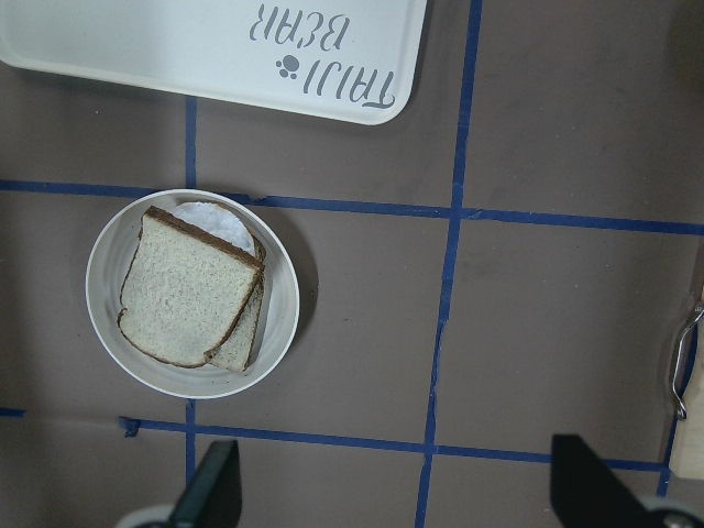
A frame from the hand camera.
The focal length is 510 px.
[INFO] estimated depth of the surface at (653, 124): 44.0 cm
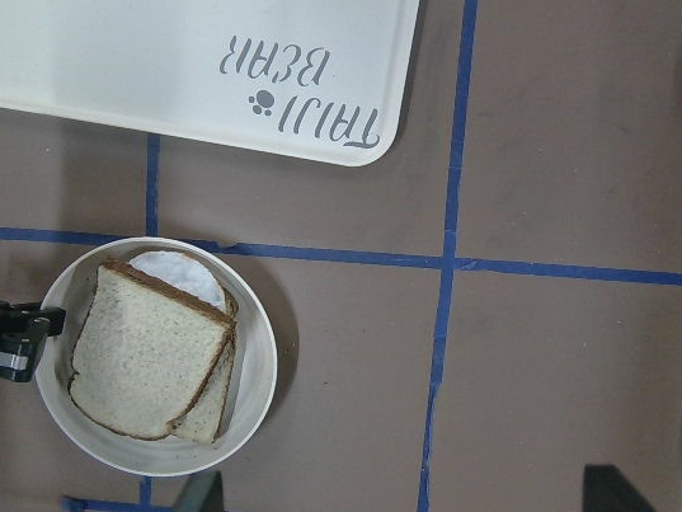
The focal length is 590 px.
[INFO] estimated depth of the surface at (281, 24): 46.4 cm
